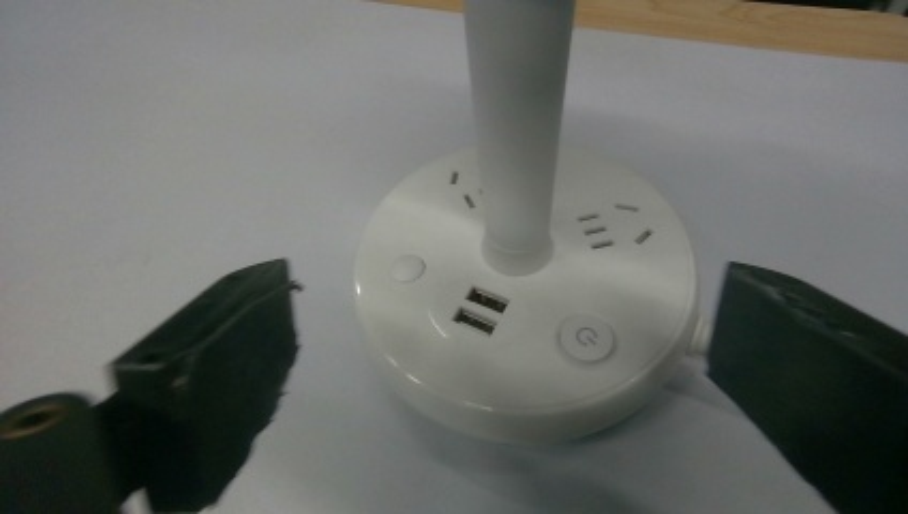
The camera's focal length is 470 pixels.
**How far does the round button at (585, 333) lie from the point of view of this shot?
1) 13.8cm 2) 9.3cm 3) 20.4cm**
1

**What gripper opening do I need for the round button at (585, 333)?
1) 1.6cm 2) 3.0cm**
1

